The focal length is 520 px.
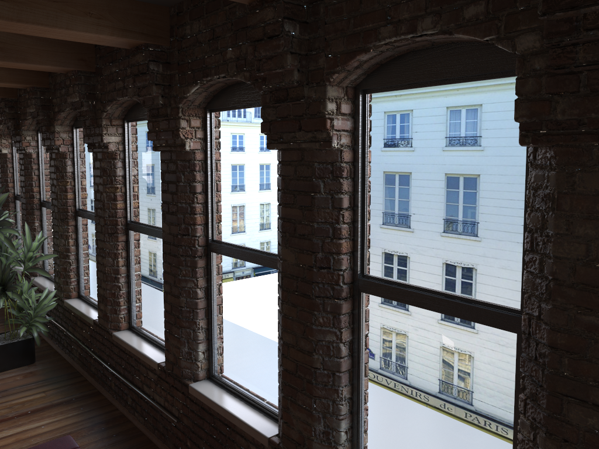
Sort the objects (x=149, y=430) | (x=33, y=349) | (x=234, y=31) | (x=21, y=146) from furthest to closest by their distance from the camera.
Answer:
(x=21, y=146), (x=33, y=349), (x=149, y=430), (x=234, y=31)

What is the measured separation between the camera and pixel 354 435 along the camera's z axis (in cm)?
275

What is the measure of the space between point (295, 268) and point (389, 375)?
724 mm

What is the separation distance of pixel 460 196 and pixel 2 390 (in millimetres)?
5111

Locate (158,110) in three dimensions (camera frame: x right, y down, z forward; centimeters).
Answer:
(-102, -65, 374)

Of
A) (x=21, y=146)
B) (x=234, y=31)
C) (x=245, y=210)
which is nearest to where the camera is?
(x=234, y=31)

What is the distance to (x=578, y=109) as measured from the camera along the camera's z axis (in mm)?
1628

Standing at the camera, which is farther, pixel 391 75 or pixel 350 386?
pixel 350 386

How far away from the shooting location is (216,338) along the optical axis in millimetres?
3795

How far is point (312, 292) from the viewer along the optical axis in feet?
8.87

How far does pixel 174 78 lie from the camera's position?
362cm

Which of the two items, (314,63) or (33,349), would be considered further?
(33,349)

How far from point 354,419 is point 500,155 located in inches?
62.3

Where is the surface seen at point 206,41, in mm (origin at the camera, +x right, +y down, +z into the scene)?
(-591, -1009, 3280)

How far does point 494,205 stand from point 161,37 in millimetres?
2566

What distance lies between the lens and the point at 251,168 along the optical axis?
3.39 metres

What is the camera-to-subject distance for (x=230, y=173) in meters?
3.58

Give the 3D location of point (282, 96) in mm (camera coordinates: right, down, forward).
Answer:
(-89, -534, 2663)

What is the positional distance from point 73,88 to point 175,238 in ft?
6.33

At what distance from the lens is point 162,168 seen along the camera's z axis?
3.92 m

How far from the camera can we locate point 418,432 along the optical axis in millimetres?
2445

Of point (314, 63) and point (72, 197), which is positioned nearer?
point (314, 63)

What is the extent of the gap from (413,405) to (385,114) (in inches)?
54.9
